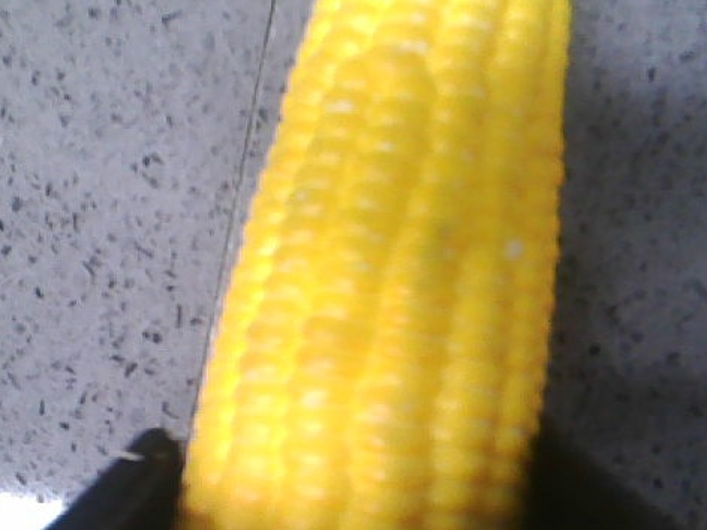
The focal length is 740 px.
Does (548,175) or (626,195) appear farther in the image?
(626,195)

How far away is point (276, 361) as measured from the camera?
90 mm

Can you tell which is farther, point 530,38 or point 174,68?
point 174,68

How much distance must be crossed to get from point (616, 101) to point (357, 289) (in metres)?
0.07

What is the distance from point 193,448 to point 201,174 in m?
0.06

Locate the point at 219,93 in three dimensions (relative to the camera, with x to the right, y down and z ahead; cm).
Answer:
(-2.6, -3.3, 14.3)

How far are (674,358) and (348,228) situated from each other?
0.232 ft

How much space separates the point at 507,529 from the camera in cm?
9.1

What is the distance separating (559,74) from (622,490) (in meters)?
0.06

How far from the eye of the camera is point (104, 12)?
0.482 feet

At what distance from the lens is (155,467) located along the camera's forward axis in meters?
0.11

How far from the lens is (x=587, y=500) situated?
9.4 centimetres

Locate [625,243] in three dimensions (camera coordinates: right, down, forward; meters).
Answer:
(0.048, -0.004, 0.134)

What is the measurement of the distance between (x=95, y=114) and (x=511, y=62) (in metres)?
0.08

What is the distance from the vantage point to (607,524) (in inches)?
3.53

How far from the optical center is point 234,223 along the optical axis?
0.14 meters

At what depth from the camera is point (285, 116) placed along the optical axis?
0.355 ft

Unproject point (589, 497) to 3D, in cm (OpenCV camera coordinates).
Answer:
(3.0, 2.9, 9.4)

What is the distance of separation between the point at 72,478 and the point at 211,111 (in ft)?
0.24

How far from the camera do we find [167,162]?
0.14 m

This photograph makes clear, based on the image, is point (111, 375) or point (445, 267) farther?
point (111, 375)
